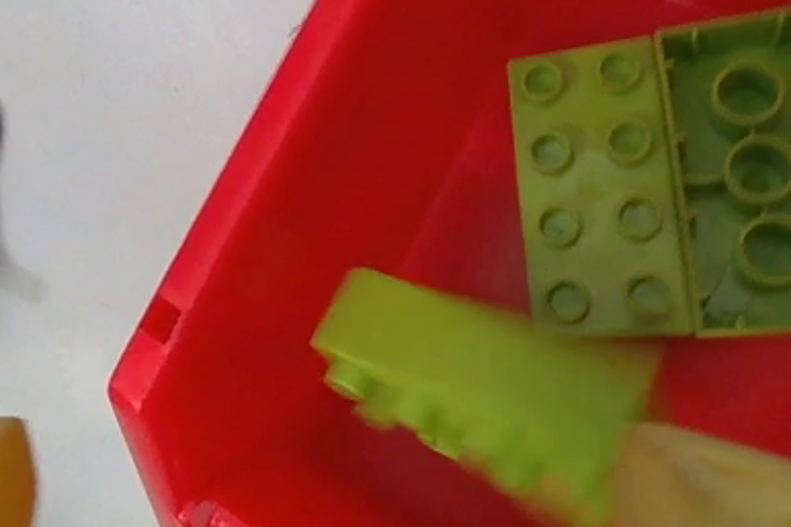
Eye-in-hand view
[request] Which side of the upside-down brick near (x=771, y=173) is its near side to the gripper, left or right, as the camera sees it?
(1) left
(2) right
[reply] (1)
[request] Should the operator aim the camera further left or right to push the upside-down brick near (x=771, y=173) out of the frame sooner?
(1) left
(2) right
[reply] (1)
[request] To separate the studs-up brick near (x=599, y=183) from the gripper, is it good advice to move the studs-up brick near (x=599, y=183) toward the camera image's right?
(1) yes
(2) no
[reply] (1)
